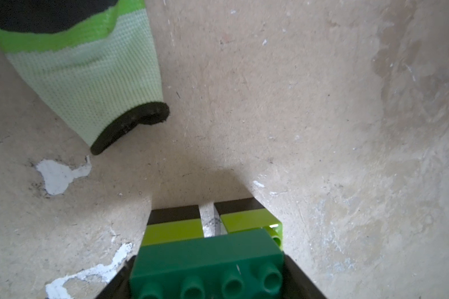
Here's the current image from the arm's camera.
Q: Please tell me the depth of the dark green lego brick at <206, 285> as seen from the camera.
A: 7.7 centimeters.
